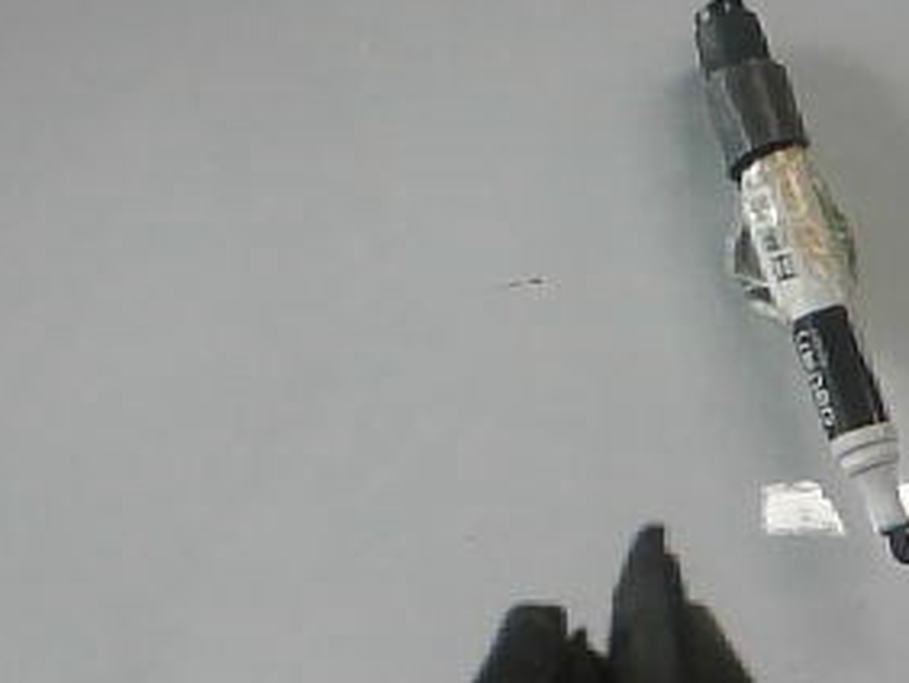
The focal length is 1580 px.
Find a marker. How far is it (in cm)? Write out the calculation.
Location: (794, 233)
Opposite edges: (703, 8), (908, 520)
Size in pixels = √((908 − 703)² + (520 − 8)²) = 552 px
Actual size ≈ 12.7 cm
Depth = focal length × actual size ÷ size in pixels = 1580 × 12.7 ÷ 552 = 36.4 cm
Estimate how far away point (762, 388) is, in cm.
37.4
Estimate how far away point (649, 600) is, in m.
0.12
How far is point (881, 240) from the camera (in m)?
0.38
